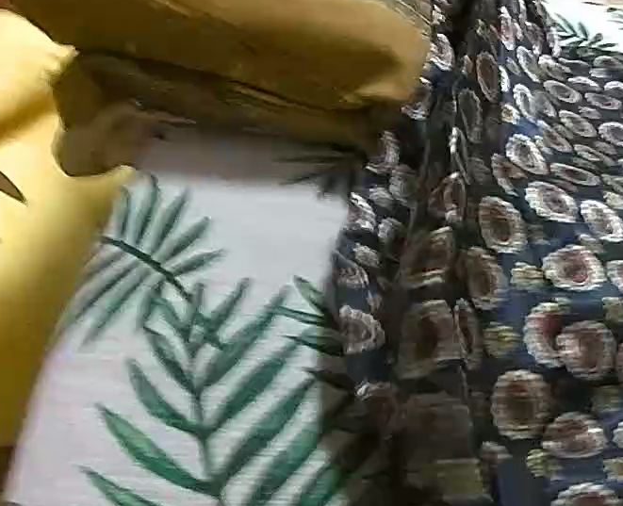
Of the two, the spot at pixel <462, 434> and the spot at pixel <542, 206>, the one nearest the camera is the spot at pixel <462, 434>.
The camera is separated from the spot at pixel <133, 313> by 15.9 cm.
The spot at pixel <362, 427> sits 13.3 cm from the camera.
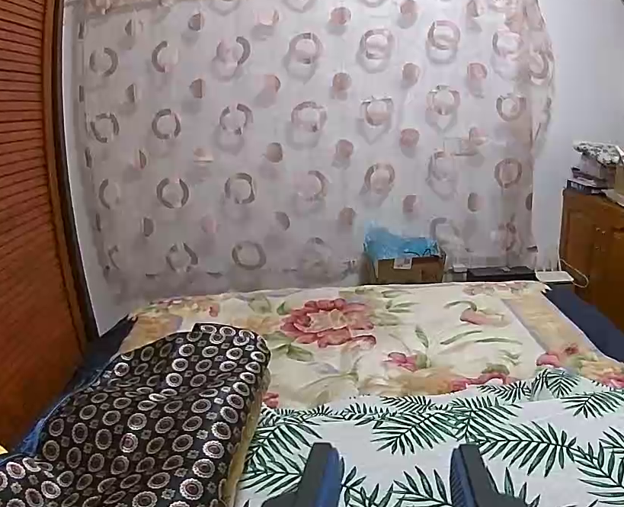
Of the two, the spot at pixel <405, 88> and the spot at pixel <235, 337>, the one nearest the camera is the spot at pixel <235, 337>.
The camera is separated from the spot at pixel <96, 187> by 213.4 cm.
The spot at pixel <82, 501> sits 26.2 cm from the camera.
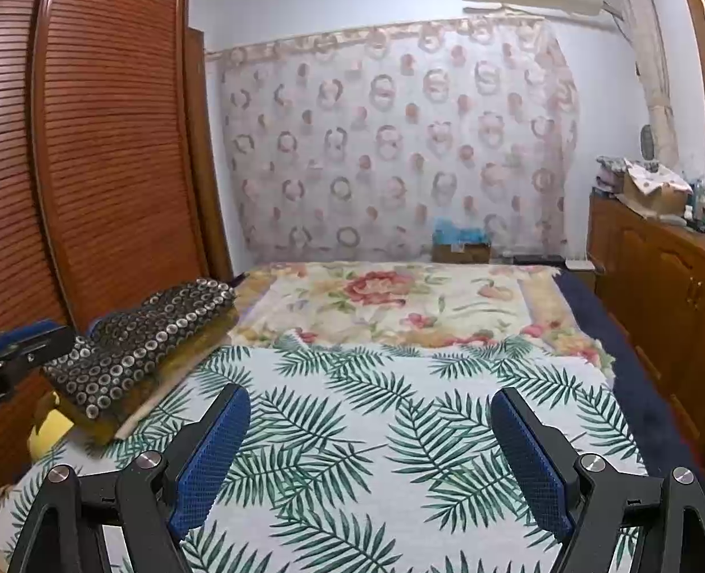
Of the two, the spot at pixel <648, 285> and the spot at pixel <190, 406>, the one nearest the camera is the spot at pixel <190, 406>.
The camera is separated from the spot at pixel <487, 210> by 203.0 cm.
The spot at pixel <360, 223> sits 224.3 cm from the camera.
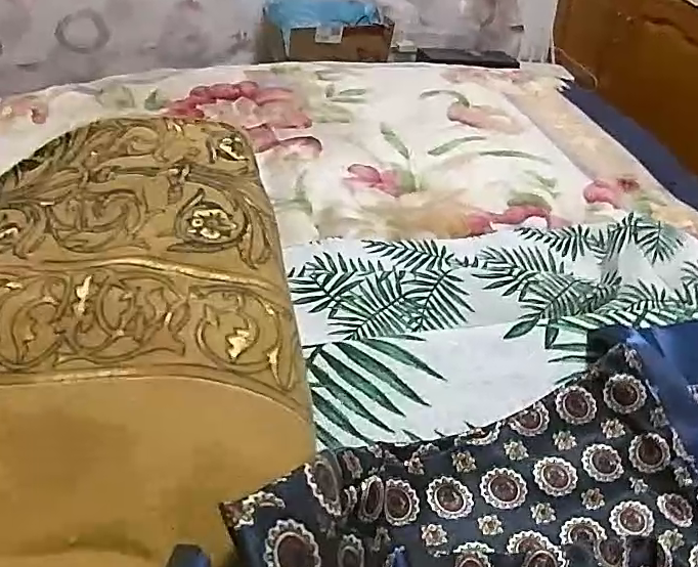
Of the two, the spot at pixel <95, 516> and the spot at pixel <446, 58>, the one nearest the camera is the spot at pixel <95, 516>.
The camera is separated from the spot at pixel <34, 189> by 19.6 cm.
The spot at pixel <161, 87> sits 116.5 cm from the camera.
